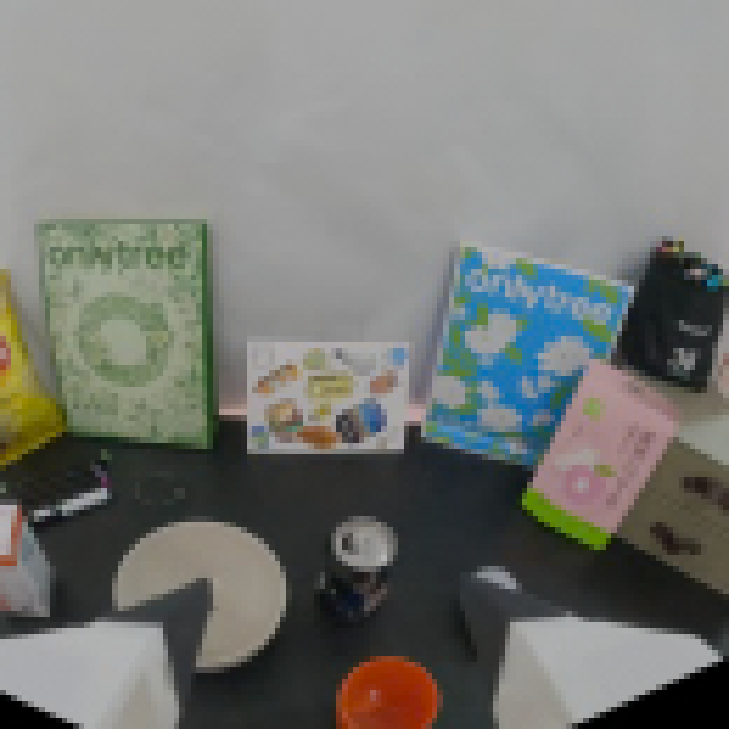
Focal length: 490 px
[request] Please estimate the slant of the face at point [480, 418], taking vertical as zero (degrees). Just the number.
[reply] 2
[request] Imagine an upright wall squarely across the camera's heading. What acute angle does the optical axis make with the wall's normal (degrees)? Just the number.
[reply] 32
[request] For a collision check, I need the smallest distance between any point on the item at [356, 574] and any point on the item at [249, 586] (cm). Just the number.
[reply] 3.4
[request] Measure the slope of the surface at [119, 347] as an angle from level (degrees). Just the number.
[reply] 84
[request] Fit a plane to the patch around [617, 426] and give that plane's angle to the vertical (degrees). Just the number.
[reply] 16
